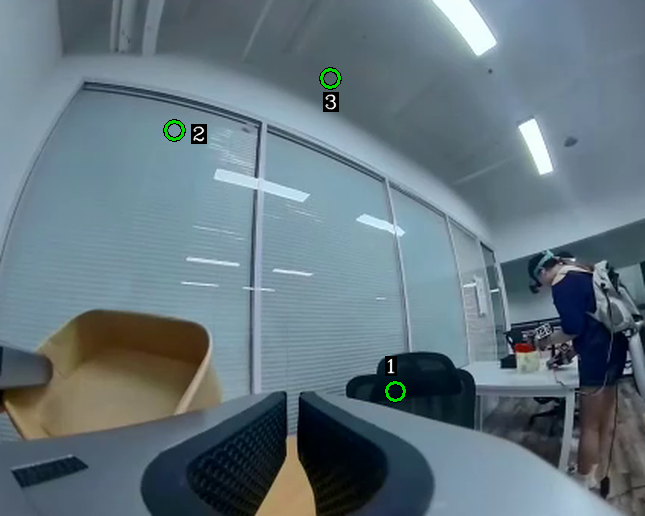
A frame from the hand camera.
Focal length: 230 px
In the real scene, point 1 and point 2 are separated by 1516 mm, point to point.
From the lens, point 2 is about 933 mm away.
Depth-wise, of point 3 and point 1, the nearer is point 1.
